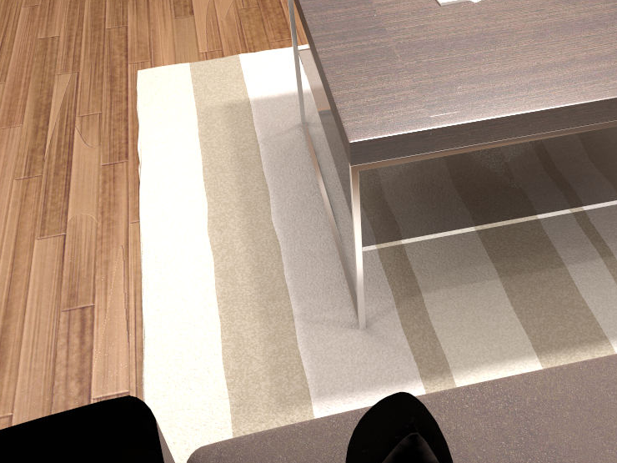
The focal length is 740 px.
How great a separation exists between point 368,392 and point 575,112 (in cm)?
73

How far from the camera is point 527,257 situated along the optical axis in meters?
1.86

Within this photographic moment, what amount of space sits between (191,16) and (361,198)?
5.16 feet

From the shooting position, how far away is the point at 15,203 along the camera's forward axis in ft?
7.20

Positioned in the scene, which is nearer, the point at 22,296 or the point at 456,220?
the point at 456,220

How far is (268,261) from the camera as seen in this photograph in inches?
75.9

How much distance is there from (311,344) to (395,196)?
0.40m

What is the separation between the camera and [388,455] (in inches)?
35.7

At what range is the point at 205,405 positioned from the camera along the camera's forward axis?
1.63 metres

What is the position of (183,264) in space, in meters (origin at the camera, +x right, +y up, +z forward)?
(-0.33, -0.09, 1.95)

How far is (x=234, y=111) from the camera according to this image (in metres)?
2.43

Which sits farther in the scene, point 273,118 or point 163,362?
point 273,118

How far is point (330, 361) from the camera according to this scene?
1.68m

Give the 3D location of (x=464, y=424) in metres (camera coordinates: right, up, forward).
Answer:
(0.20, -0.25, 0.93)

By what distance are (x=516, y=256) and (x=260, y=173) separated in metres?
0.78

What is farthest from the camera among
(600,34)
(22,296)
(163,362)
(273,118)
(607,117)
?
(273,118)

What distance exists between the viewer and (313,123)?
2.35m

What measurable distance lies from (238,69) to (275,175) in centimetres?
61

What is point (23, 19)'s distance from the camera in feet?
9.90

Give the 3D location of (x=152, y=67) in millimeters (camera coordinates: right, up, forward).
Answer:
(-551, 577, 2662)

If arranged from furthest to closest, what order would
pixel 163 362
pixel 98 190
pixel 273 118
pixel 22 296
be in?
pixel 273 118 → pixel 98 190 → pixel 22 296 → pixel 163 362

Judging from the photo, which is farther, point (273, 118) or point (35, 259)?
point (273, 118)

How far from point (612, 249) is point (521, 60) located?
0.63 m
